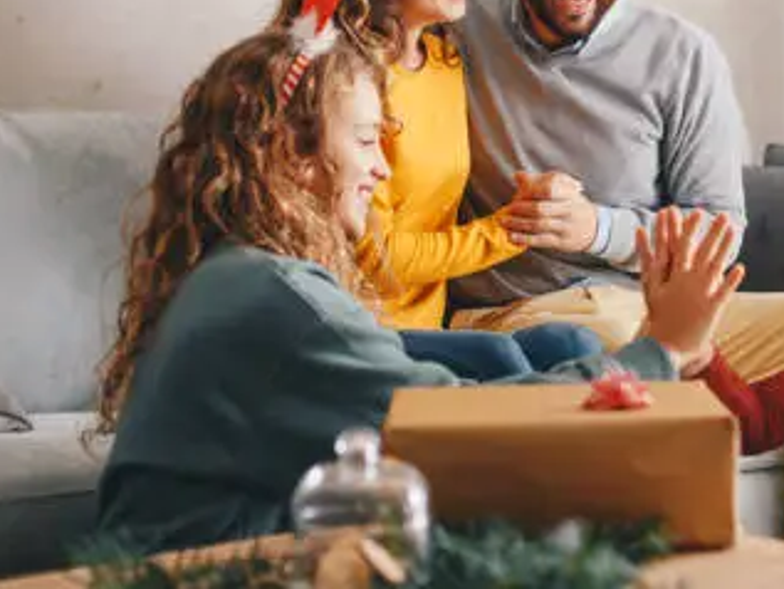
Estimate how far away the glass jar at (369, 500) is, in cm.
126.5
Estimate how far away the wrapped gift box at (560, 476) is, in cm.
139.9
